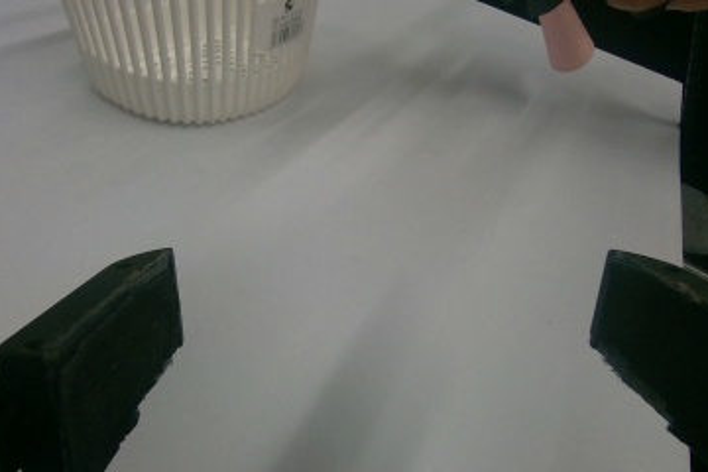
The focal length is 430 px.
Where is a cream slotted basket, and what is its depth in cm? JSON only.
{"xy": [195, 61], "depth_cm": 22.7}
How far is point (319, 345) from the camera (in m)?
0.18
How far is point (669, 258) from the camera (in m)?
0.27
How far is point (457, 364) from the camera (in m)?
0.19
